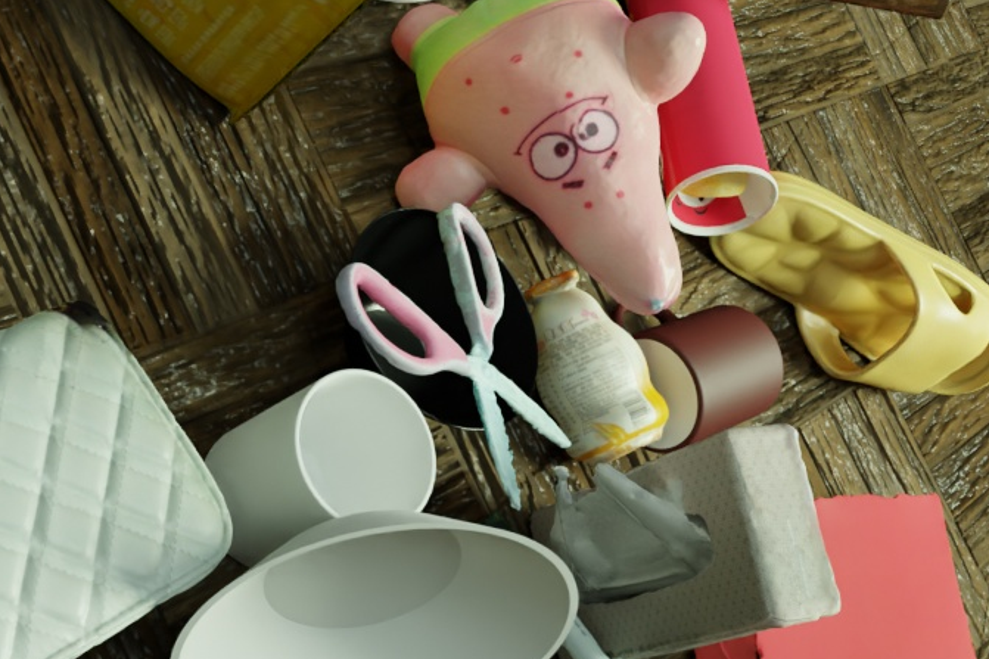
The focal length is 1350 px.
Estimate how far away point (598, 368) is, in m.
0.740
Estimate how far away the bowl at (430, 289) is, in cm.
70.9
